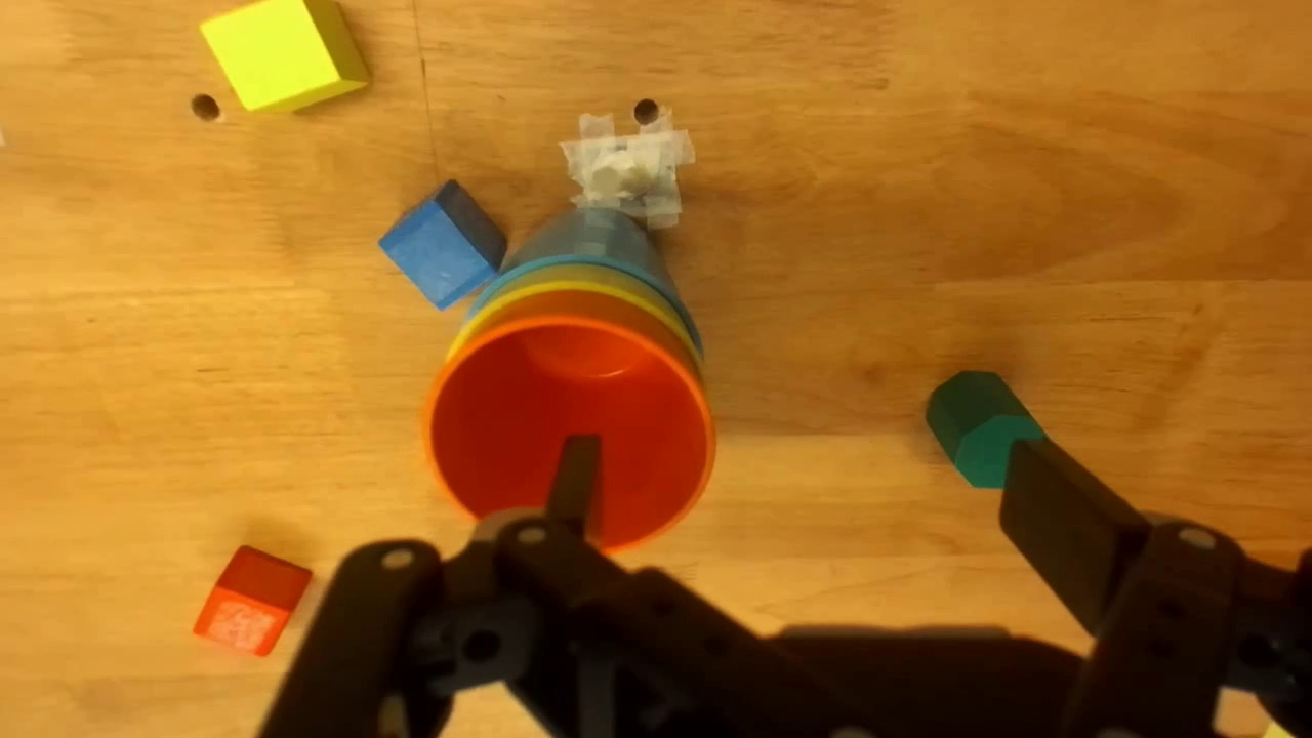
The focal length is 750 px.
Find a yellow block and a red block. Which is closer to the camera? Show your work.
Yellow block: pixel (280, 42), depth ≈ 23.8 cm
Red block: pixel (257, 592), depth ≈ 35.6 cm
Compare the depths: 23.8 < 35.6
Answer: yellow block
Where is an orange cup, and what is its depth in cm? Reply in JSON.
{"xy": [571, 365], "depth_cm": 26.6}
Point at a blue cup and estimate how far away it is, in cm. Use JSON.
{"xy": [589, 234], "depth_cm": 24.5}
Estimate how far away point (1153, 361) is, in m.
0.340
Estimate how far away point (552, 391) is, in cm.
25.6
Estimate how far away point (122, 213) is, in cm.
29.2
